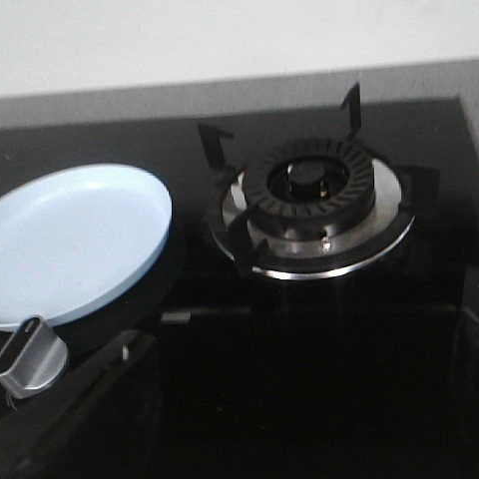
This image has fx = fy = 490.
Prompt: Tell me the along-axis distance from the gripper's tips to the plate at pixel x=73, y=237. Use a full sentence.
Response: To be level with the plate, the gripper must still advance 29.5 cm.

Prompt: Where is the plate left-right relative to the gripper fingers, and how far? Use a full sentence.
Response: The lateral move that lines the hand up with the plate is 19.4 cm to the left.

